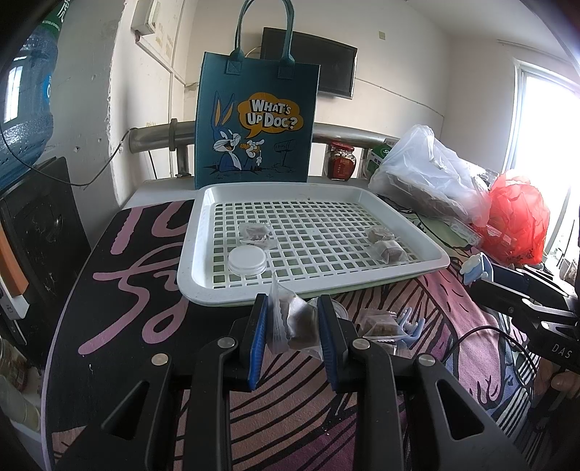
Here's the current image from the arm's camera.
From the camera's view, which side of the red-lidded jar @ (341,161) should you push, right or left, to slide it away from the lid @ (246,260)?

Left.

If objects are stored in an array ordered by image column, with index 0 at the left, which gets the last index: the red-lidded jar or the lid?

The red-lidded jar.

